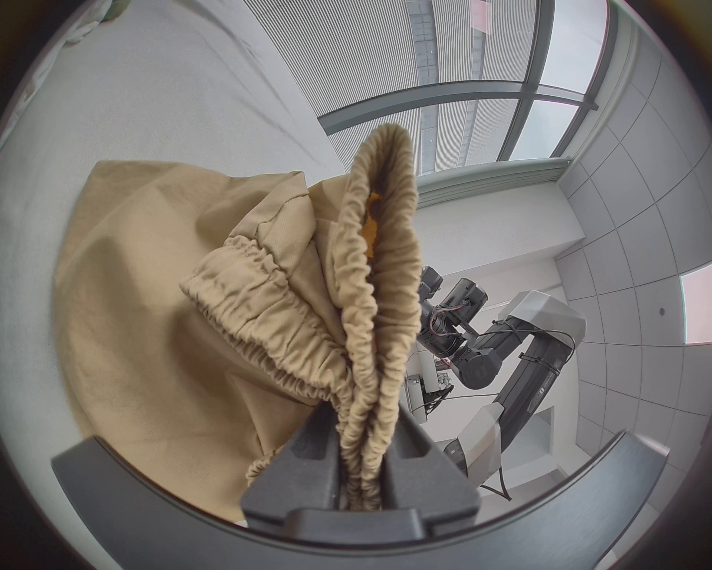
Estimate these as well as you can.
Which object has the greater depth, pixel [235, 159] or pixel [353, 111]?
pixel [353, 111]
Give the depth of pixel [515, 272] relative to the camera. Give it in feet.
7.1
What is the distance between pixel [468, 412] and pixel [515, 272], measured point to point? Give it in feet.
6.6
